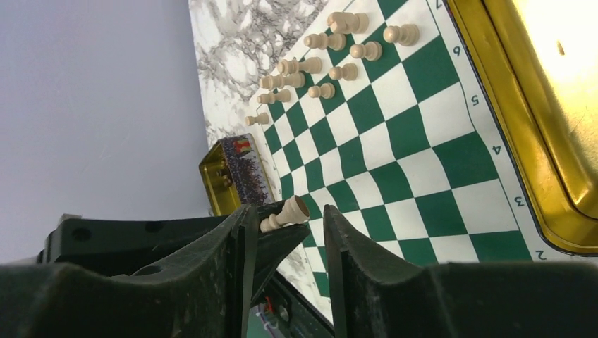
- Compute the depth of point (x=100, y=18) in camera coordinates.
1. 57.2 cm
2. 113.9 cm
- 1
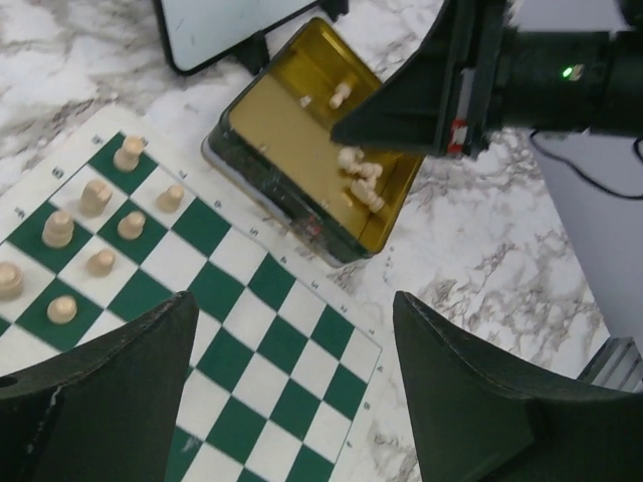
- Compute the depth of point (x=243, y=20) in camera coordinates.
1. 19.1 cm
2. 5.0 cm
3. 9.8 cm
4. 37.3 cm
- 4
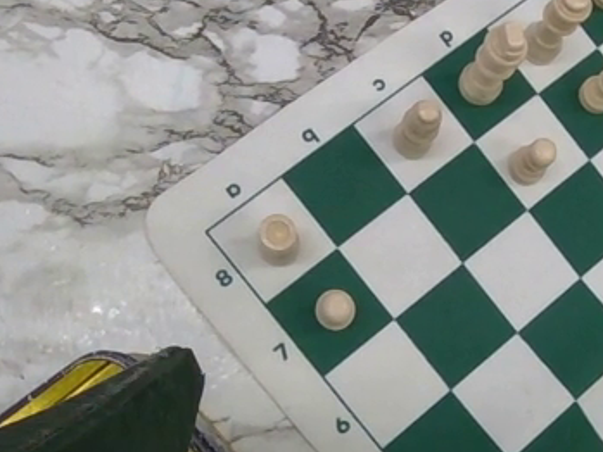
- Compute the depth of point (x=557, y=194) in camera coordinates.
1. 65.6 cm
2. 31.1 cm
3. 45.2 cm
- 2
